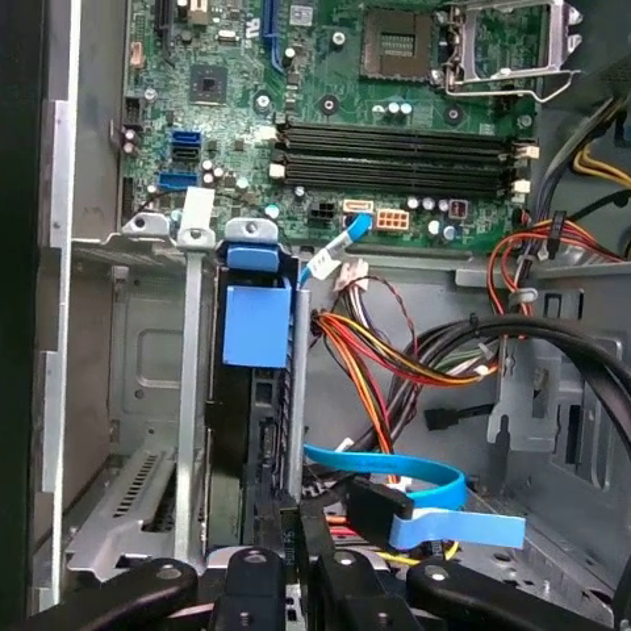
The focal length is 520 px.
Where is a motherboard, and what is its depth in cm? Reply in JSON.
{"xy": [306, 108], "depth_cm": 30.9}
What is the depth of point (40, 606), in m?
0.167
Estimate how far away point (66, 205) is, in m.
0.161
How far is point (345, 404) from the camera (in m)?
0.333
